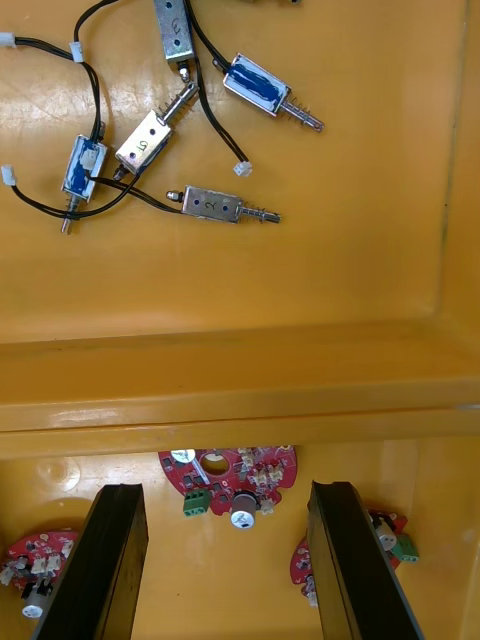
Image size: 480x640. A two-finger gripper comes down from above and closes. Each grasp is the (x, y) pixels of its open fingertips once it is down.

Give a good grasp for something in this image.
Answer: [[208, 256], [215, 149]]

